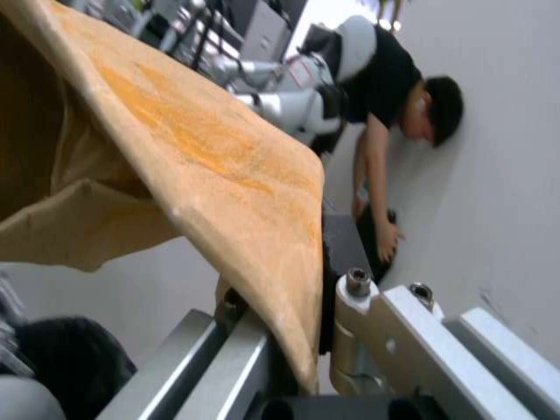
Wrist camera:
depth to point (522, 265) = 990 millimeters
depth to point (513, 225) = 1041 millimeters
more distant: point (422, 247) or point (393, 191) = Point (393, 191)
